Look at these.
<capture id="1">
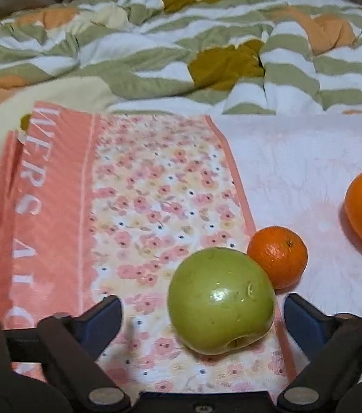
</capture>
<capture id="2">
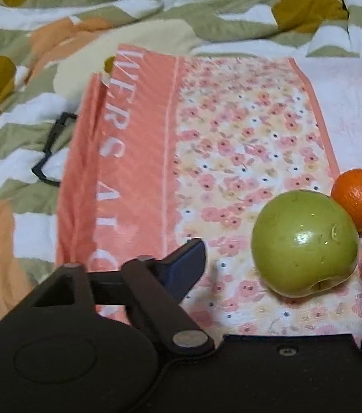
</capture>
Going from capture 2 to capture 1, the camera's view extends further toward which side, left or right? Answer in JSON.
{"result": "right"}
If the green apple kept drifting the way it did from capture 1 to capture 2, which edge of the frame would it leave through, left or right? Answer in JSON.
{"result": "right"}
